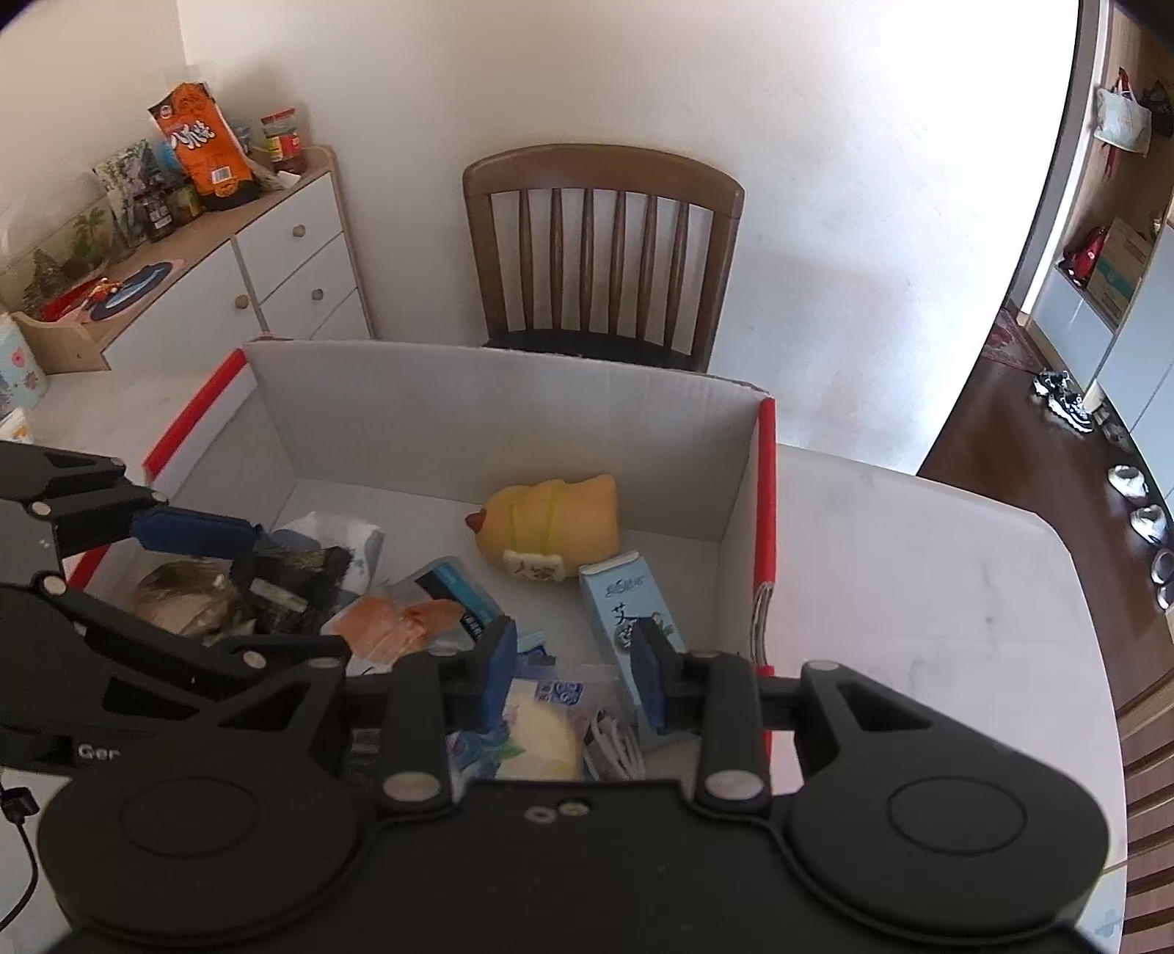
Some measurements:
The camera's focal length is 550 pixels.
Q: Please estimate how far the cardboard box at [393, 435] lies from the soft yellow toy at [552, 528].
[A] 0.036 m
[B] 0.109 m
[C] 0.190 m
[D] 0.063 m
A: B
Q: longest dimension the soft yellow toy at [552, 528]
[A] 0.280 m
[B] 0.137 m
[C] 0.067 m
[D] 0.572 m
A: C
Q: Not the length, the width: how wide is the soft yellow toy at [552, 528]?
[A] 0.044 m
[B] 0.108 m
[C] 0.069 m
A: A
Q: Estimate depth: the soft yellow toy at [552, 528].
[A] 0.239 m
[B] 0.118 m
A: A
